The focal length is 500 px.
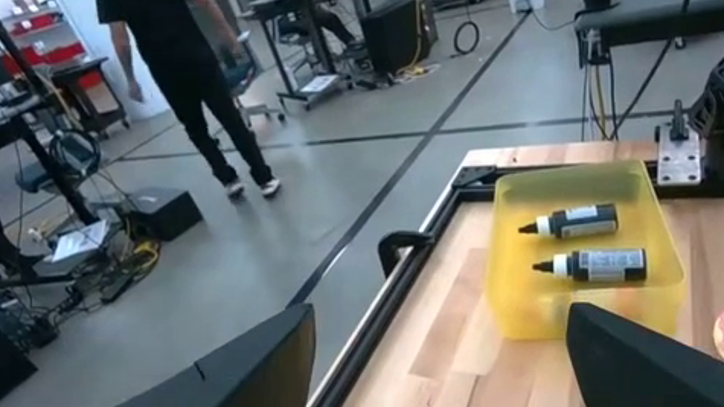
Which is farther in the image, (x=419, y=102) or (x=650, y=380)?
(x=419, y=102)

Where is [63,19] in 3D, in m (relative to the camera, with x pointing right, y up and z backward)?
(-3.235, 1.996, -5.721)

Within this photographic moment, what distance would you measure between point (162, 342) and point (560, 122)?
2481mm

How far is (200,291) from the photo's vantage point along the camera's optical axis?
2.587 metres

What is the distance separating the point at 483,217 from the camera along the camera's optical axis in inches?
28.59

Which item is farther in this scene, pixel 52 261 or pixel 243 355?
pixel 52 261

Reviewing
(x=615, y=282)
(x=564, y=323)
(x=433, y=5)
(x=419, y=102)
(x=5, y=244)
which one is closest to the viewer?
(x=564, y=323)

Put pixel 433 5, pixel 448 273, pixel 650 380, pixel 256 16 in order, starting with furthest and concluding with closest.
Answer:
pixel 433 5, pixel 256 16, pixel 448 273, pixel 650 380

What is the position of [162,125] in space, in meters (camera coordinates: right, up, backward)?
(-2.263, 0.876, -5.864)

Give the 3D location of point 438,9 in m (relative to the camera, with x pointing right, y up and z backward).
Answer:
(0.942, 2.358, -6.120)

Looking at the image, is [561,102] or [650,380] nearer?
[650,380]

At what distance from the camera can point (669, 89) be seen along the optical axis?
2850mm

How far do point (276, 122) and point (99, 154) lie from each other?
5.433 ft

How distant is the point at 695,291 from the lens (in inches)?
18.88

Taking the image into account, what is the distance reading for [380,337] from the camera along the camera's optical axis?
22.66 inches

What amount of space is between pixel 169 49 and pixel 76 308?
5.019 feet

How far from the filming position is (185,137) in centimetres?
518.2

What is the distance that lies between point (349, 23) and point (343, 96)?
89.4 centimetres

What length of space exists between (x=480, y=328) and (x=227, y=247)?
2.539 meters

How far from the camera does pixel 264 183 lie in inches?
128.91

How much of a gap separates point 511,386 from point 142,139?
5894mm

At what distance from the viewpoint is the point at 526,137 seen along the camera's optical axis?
289.3 cm

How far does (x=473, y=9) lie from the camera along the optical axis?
6.077m
